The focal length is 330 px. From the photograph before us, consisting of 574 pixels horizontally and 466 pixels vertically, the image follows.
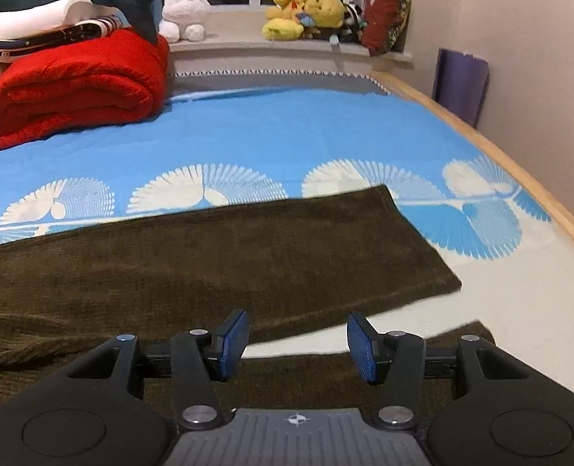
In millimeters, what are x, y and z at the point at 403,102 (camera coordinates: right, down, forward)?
(391, -446, 1019)

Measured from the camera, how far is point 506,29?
2.879 feet

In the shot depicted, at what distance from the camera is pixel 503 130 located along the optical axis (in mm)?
1025

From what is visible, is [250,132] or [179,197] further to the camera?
[250,132]

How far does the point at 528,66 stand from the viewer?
832 mm

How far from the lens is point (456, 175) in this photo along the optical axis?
644mm

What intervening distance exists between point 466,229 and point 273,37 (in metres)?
1.092

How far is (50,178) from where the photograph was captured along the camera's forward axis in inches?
23.04

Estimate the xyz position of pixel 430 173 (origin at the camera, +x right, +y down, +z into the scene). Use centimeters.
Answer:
(30.0, -12.6, 64.6)

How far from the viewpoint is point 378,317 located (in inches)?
14.47

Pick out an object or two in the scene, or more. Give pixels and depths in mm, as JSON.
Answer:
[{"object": "bed sheet", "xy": [284, 138], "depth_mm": 740}]

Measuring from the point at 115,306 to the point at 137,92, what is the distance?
2.063ft

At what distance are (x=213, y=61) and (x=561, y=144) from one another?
1.310m

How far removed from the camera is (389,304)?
37.2 centimetres

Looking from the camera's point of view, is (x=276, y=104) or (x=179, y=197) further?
(x=276, y=104)

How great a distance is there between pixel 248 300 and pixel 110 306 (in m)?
0.168

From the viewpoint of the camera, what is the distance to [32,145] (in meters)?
0.718

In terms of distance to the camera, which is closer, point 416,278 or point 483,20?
point 416,278
